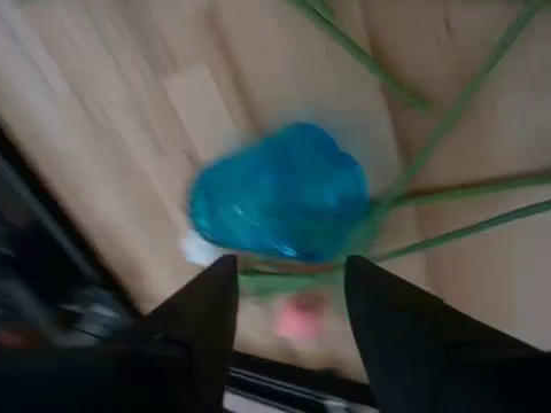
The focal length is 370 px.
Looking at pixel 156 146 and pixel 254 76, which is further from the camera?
pixel 156 146

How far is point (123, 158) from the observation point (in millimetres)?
307

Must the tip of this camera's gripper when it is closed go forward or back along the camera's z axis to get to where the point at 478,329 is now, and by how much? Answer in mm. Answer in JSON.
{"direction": "back", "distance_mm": 44}

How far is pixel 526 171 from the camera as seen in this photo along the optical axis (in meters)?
0.170

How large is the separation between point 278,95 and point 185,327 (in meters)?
0.165

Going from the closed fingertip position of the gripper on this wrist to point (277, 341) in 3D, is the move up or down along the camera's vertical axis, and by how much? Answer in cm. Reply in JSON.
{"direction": "down", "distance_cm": 11.6}

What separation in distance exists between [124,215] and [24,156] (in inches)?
5.52

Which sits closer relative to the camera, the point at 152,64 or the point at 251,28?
the point at 251,28

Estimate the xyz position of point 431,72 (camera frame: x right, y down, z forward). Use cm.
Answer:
(6.7, -5.8, 16.4)

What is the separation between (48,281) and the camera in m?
0.460

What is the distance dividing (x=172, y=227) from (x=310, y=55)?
8.34 inches

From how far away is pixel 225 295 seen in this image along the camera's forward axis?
0.265 ft

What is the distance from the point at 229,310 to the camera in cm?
8.8

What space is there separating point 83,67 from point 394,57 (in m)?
0.217

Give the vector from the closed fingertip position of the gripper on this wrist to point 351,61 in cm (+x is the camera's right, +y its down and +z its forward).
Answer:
(3.0, -8.8, 6.6)

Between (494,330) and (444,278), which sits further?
(444,278)

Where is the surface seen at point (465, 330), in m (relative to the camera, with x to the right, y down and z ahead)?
(0.033, 0.021, 0.065)

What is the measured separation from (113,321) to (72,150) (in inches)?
10.11

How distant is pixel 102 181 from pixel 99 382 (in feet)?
1.135

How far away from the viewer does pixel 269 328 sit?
0.366 meters

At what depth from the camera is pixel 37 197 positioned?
40.6cm

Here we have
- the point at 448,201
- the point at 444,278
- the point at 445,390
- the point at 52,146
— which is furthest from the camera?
the point at 52,146

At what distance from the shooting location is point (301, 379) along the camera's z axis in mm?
372

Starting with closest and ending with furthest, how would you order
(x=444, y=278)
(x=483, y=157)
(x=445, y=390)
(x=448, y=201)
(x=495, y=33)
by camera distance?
(x=445, y=390) < (x=495, y=33) < (x=483, y=157) < (x=448, y=201) < (x=444, y=278)

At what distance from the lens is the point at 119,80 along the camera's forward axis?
0.832 feet

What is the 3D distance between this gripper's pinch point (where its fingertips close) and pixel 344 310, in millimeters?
198

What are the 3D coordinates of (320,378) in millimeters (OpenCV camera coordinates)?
(44, 168, 362)
